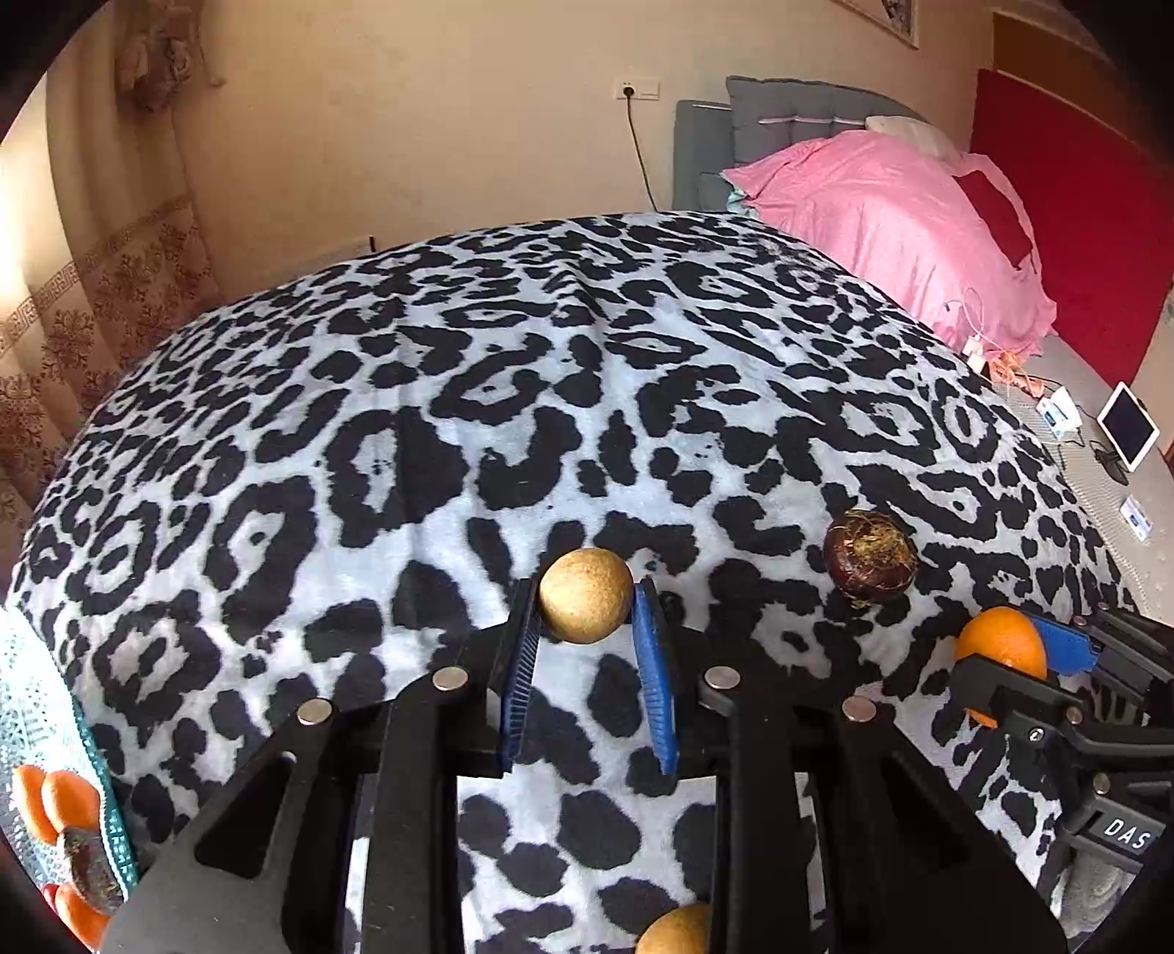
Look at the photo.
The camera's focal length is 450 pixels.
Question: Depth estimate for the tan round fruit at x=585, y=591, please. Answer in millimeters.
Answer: 113

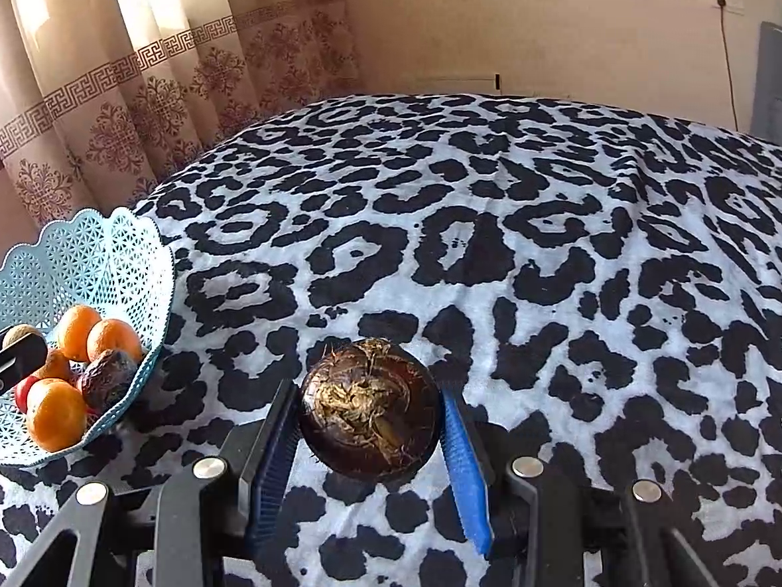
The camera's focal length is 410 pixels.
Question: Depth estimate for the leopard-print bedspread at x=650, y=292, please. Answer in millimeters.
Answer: 207

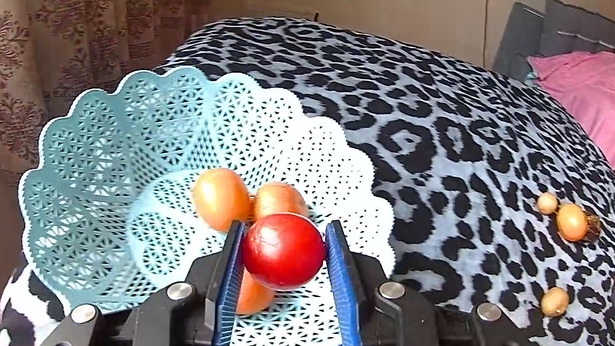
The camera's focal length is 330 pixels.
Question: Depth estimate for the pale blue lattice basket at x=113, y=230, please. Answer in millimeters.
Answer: 179

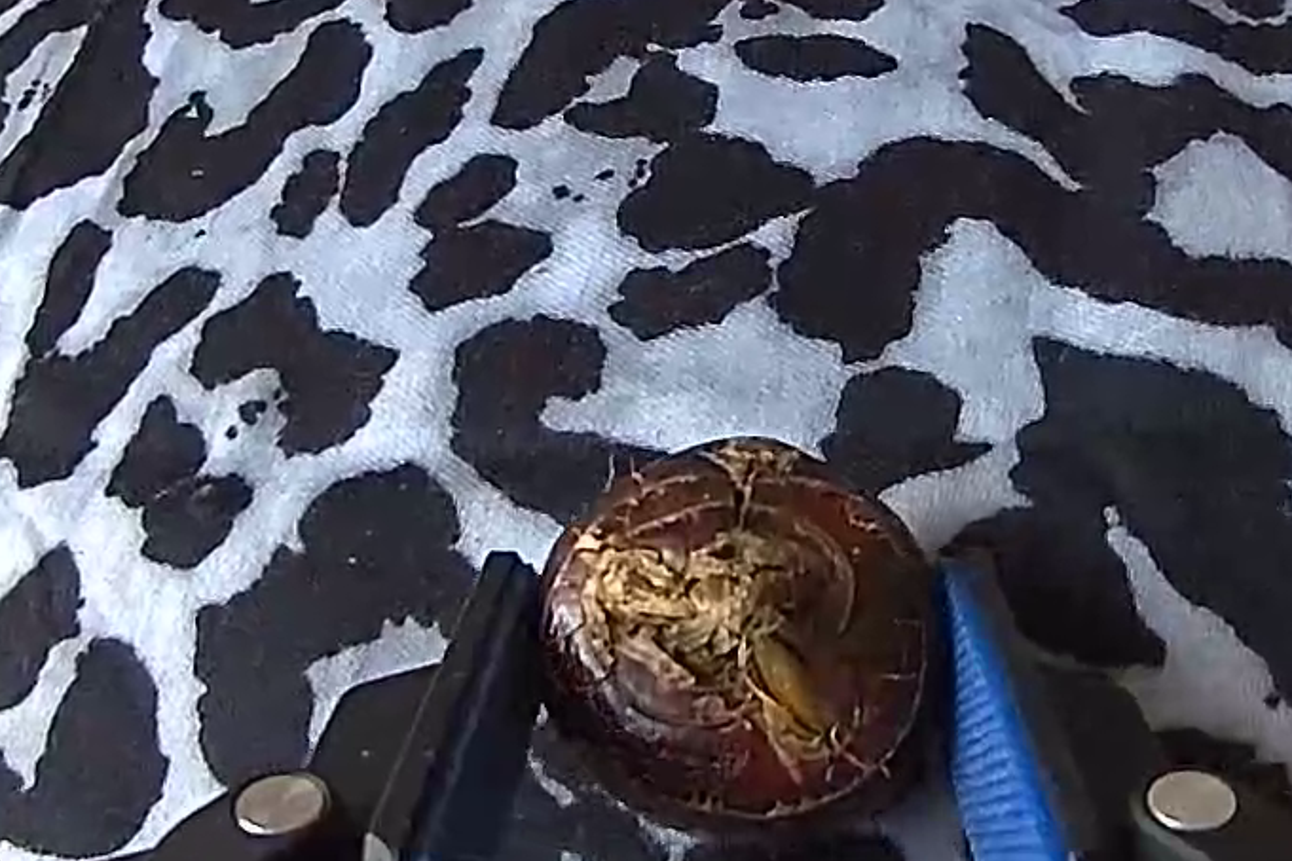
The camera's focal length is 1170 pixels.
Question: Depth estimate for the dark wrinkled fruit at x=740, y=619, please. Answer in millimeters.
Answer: 104

